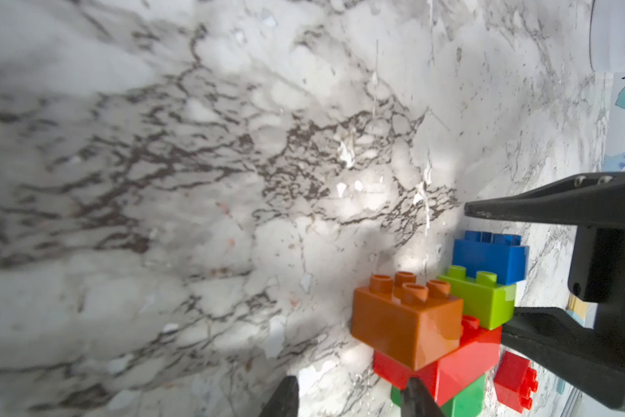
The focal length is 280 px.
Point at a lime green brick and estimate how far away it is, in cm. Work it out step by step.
Pixel: (488, 298)
Opposite edges: (440, 275), (513, 313)
Size in pixels = √((513 - 440)² + (313 - 275)²) = 82 px
Real size ≈ 4.1 cm
Distance = focal length × real size / size in pixels = 280 × 4.1 / 82 = 14.0 cm
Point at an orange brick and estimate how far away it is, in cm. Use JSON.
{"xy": [406, 315], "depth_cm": 9.4}
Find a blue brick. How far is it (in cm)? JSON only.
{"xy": [485, 252], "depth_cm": 14.7}
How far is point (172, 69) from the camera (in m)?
0.069
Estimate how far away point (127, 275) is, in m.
0.067
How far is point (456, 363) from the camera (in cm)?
11.2
